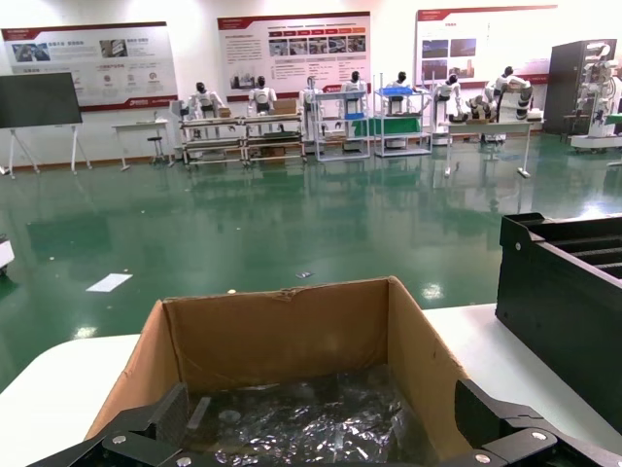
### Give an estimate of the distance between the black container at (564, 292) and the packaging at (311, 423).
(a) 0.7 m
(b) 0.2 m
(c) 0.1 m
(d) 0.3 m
d

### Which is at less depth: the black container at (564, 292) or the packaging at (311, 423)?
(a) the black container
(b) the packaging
b

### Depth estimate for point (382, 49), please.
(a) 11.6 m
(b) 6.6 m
b

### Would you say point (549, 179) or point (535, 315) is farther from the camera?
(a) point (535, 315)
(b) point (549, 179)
b

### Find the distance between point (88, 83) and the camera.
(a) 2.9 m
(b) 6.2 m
b

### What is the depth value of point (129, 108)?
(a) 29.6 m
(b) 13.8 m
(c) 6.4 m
c

